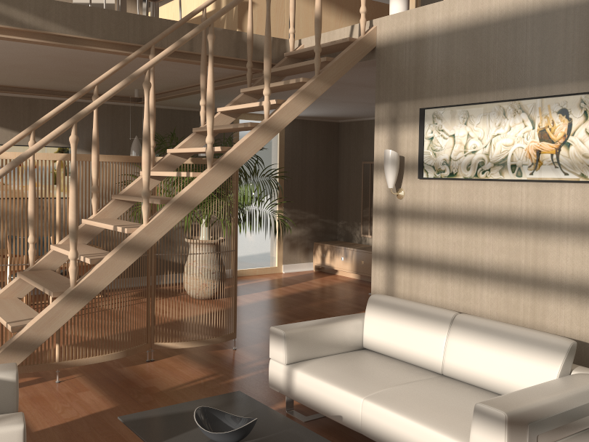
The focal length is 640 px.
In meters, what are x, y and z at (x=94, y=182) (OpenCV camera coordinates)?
(-1.42, -0.28, 4.60)

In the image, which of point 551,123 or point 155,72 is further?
point 155,72

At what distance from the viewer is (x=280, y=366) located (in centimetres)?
396

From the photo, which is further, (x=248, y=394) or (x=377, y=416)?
(x=248, y=394)

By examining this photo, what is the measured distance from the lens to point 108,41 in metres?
4.70

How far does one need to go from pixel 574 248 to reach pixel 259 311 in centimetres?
421

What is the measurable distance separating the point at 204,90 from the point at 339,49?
1.11m

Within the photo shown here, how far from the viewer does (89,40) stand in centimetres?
467

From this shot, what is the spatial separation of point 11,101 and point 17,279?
13.1ft

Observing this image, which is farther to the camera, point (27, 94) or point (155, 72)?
point (27, 94)

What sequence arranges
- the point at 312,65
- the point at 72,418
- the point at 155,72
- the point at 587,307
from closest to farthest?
1. the point at 587,307
2. the point at 72,418
3. the point at 312,65
4. the point at 155,72

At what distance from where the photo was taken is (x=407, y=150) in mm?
4554

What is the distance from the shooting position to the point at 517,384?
3271mm

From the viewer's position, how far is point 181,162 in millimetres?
4952

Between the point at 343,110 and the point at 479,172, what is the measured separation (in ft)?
15.9

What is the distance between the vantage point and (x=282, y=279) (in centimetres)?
934

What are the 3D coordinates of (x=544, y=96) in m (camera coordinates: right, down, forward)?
(1.43, -0.71, 3.62)

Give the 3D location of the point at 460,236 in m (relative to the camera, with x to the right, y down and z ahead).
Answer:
(1.09, 0.10, 4.18)

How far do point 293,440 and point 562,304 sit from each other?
1.71m

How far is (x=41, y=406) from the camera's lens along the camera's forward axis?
4254 mm

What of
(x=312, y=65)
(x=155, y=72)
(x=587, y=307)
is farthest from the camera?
(x=155, y=72)

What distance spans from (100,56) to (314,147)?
516 cm

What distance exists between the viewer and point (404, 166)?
15.0 feet
